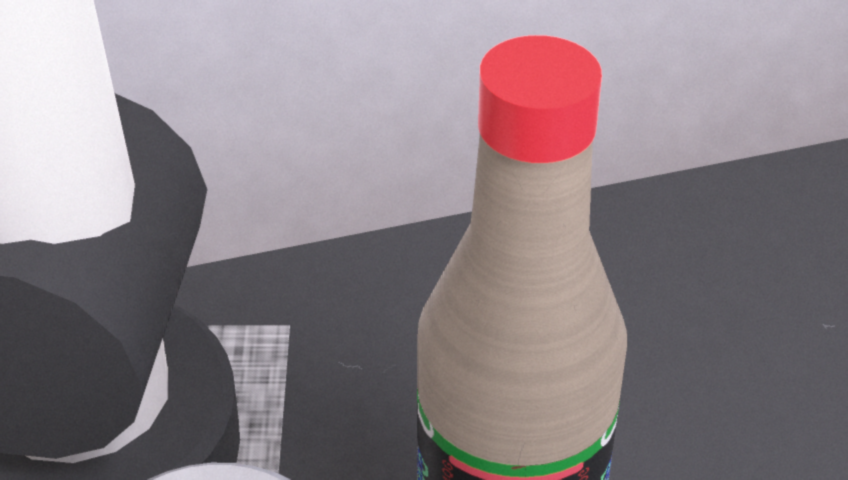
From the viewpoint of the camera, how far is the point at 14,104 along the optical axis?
0.437m

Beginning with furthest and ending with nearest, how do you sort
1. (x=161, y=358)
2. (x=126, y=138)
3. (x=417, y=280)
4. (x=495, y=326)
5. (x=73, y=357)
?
(x=417, y=280) → (x=161, y=358) → (x=126, y=138) → (x=73, y=357) → (x=495, y=326)

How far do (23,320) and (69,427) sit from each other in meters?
0.049

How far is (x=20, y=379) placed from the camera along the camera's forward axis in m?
0.489

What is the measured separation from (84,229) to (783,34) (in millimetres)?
747

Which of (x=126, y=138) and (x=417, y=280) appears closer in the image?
(x=126, y=138)

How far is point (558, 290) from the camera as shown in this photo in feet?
1.345

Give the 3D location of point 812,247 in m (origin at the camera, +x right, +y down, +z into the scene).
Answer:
(0.169, 0.003, 0.674)

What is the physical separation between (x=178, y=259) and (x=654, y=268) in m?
0.231

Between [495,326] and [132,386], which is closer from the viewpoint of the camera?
[495,326]

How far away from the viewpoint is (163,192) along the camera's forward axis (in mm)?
517

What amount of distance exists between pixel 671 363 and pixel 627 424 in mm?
38

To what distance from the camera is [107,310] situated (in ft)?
1.548

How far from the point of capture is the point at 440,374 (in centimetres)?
43.1

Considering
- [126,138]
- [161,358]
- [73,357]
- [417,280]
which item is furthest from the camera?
[417,280]

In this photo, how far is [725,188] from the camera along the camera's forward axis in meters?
0.702

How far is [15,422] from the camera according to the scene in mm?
505

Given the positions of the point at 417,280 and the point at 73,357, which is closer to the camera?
the point at 73,357

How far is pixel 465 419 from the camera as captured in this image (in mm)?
433

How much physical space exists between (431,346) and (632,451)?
0.182 meters

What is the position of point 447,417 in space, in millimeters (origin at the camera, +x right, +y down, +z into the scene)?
(7, 50, 438)

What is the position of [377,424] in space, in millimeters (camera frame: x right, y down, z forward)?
(-18, 71, 599)

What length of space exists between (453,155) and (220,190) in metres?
0.167
